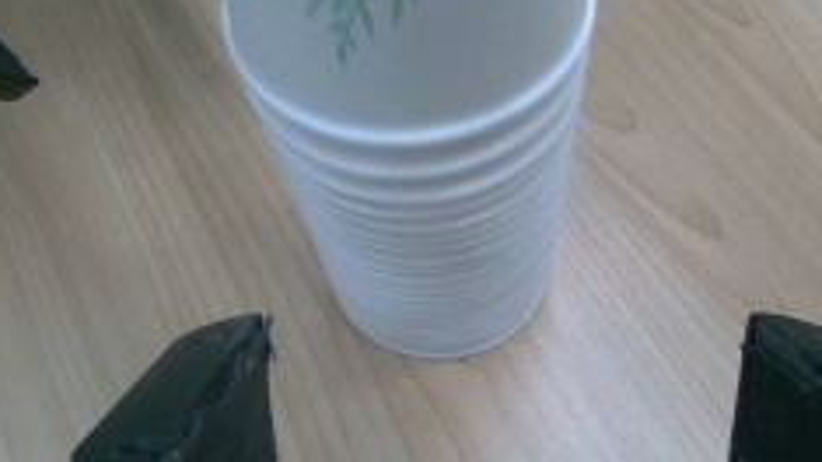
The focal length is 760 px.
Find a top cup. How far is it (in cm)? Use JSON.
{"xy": [404, 5], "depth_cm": 11.4}
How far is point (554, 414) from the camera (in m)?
0.231
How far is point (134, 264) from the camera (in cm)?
25.8
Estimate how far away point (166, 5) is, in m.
0.301
